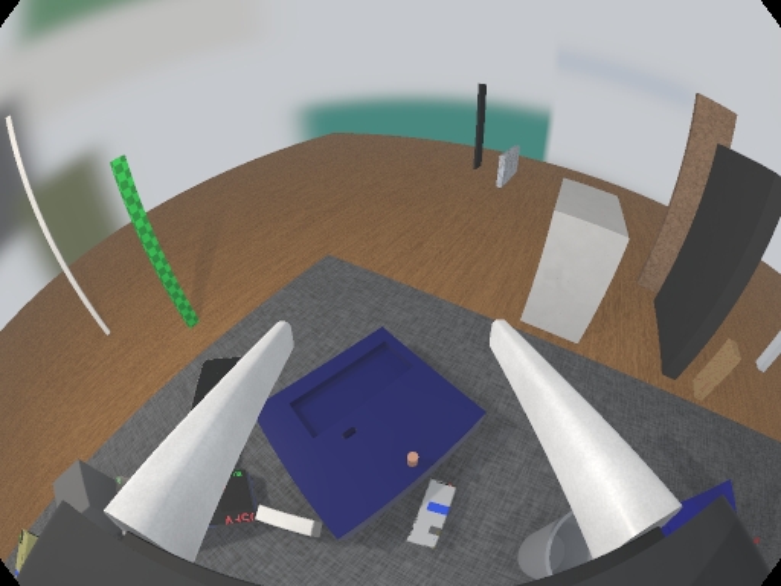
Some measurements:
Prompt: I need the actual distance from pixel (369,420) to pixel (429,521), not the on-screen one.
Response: 105 millimeters.

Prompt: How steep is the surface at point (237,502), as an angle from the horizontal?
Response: 11 degrees.

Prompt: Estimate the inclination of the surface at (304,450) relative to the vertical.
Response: 90 degrees.

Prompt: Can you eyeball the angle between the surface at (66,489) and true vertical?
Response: 90 degrees.

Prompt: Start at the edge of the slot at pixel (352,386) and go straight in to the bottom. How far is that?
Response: 9 millimeters.

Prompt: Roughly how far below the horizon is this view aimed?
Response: 41 degrees.

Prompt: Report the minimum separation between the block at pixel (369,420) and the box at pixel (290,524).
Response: 6 millimeters.

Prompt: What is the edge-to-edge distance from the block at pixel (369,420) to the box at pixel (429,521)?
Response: 5 millimeters.

